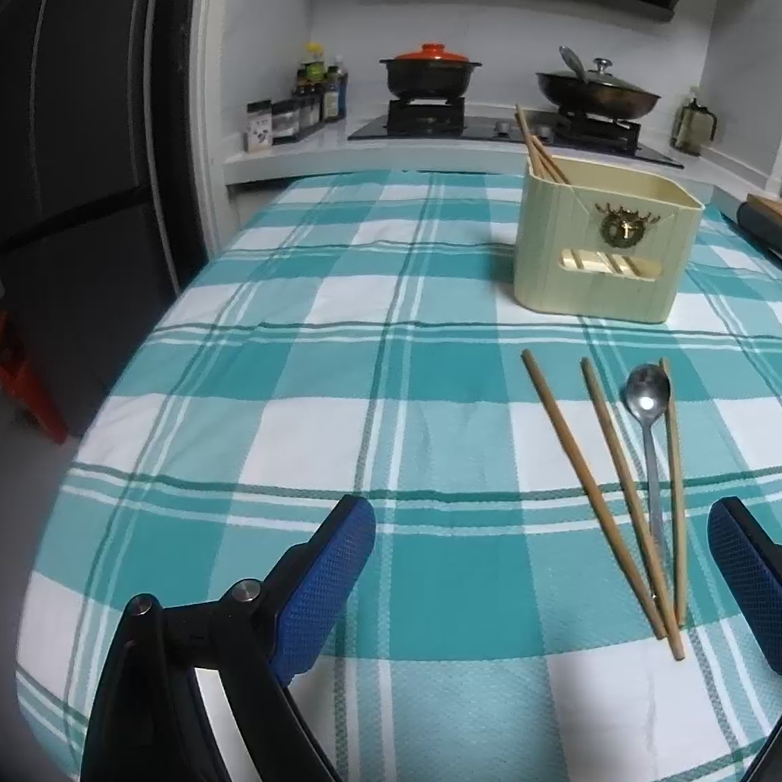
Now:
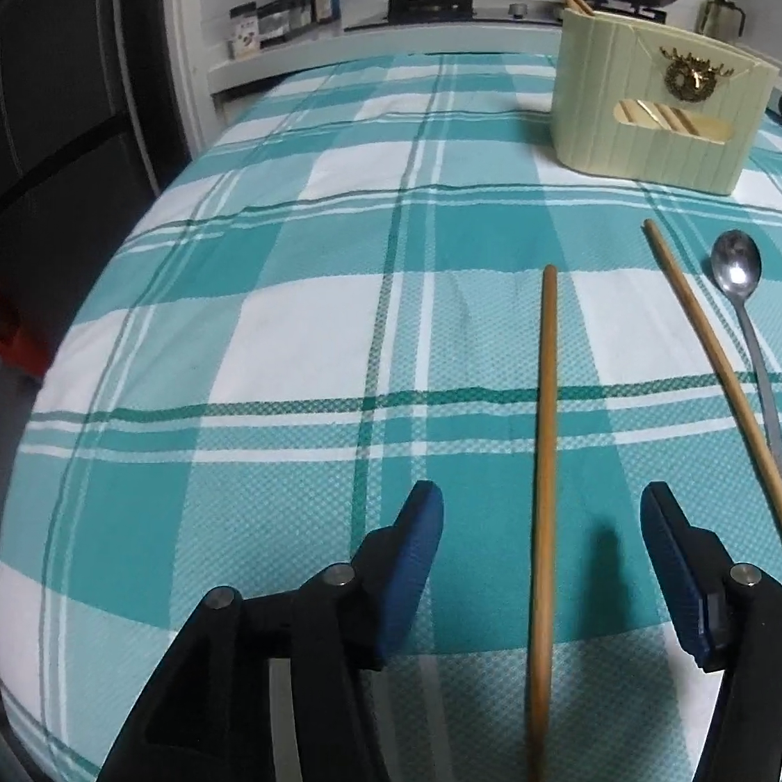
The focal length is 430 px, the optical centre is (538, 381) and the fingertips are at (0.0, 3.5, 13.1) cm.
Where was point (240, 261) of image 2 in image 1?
[258, 372]
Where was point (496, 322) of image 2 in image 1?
[448, 444]
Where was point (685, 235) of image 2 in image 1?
[610, 367]
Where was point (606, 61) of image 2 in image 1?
[551, 218]
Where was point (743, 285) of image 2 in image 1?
[651, 410]
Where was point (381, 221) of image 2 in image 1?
[370, 352]
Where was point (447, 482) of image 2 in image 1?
[404, 552]
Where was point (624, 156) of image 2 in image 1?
[568, 296]
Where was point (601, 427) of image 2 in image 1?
[515, 521]
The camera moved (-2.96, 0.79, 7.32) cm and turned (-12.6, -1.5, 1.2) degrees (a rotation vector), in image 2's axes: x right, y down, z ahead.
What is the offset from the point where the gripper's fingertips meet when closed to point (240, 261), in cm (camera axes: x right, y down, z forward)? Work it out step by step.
In image 1: (258, 372)
Lens distortion: too large to triangulate
Depth ≈ 20.4 cm
Right of the camera ≈ -17.8 cm
Down from the camera ≈ -7.2 cm
From the fingertips = (right, down, depth) - fingertips = (-17.8, -7.2, 20.4) - (0.0, 3.5, 13.1) = (-17.8, -10.7, 7.3) cm
Between the fingers? no
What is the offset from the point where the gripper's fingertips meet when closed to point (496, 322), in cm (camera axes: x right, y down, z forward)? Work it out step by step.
In image 1: (448, 444)
Lens distortion: too large to triangulate
Depth ≈ 19.3 cm
Right of the camera = (x - centre x) * depth / focal length = (496 - 538) * 19.3 / 430 = -1.9 cm
Down from the camera = (y - centre y) * depth / focal length = (322 - 381) * 19.3 / 430 = -2.6 cm
From the fingertips = (right, down, depth) - fingertips = (-1.9, -2.6, 19.3) - (0.0, 3.5, 13.1) = (-1.9, -6.1, 6.2) cm
Between the fingers? no
